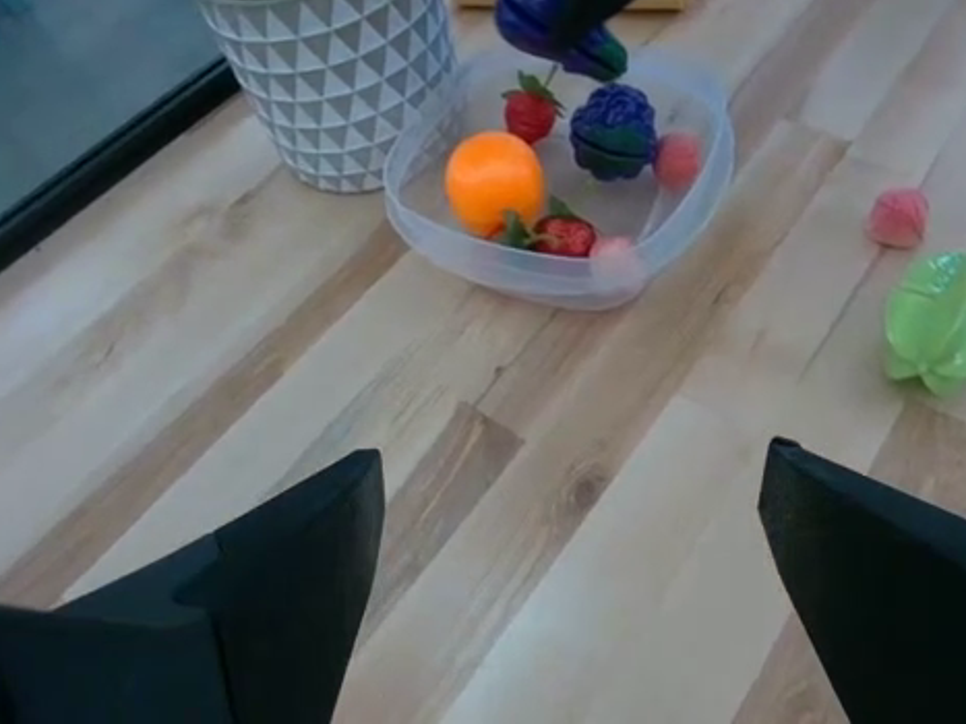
Left or right: which way must the jaws travel to line up with the orange fruit? left
In the left-right direction, how far is the white patterned pot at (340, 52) from the fingers, in centimetres? 10 centimetres to the left
How far in front of the end effector tip, along its axis, is the purple vegetable at (528, 23), in centimetres? 23 centimetres
To get the tool pointing straight at the purple vegetable at (528, 23), which way do I go and by how much, in centimetres? 0 centimetres to the left, 9 centimetres up
how far away is the white patterned pot from the camera in this shot
Measure in centimetres. 35 centimetres
How far is the orange fruit from the tool's pointing line, up or down, in the wrist camera image, in centimetres? 3 centimetres up
